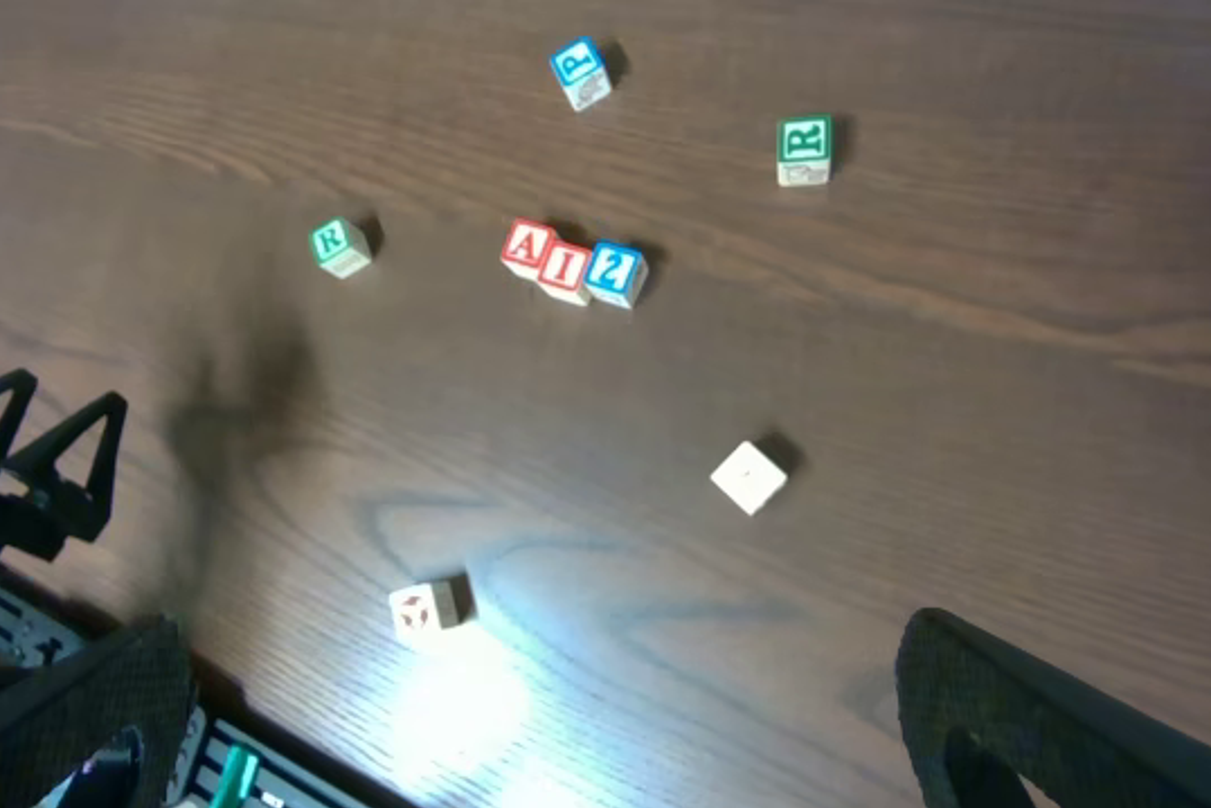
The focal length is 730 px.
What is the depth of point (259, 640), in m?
0.531
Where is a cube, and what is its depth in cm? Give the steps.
Position in the image: (579, 70)
Edge pixels: (568, 46), (596, 100)
Apparent size = √((596 - 568)² + (100 - 46)²) = 61 px
Physical size ≈ 4.0 cm
Distance = focal length · physical size / apparent size = 730 · 4.0 / 61 = 47.9 cm
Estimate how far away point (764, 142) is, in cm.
47.1
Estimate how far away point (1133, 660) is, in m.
0.360
